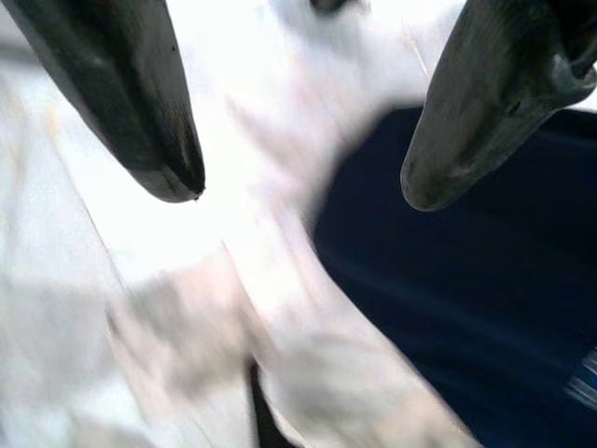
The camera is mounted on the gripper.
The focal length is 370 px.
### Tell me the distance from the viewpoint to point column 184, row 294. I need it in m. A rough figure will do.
Roughly 0.76 m.

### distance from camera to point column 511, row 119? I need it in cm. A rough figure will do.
6 cm.

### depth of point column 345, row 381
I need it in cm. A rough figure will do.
Roughly 85 cm from the viewpoint.

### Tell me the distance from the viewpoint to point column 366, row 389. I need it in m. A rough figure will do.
Estimated at 0.86 m.

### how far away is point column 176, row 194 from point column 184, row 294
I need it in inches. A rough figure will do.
Roughly 28 in.

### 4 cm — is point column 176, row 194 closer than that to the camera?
no

